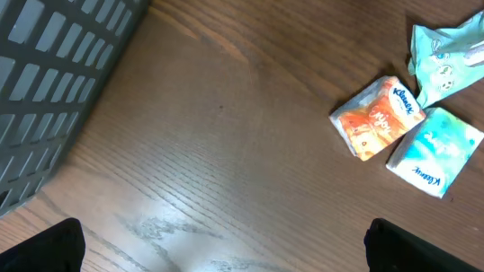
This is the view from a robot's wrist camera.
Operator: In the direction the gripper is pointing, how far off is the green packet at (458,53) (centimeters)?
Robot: around 19.7 cm
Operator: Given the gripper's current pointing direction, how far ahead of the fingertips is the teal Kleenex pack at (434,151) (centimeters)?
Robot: around 16.7 cm
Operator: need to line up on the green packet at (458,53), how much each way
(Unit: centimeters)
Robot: right 21.5 cm and up 2.3 cm
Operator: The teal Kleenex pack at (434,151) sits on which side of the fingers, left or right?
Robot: right
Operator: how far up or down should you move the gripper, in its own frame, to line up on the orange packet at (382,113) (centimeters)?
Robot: down 3.0 cm
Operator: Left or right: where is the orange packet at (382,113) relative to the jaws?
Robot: right
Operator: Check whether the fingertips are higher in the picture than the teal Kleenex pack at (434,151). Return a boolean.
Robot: false
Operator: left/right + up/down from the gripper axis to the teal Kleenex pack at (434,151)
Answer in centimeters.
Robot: right 20.0 cm and down 6.2 cm
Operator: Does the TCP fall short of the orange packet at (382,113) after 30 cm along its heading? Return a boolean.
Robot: false
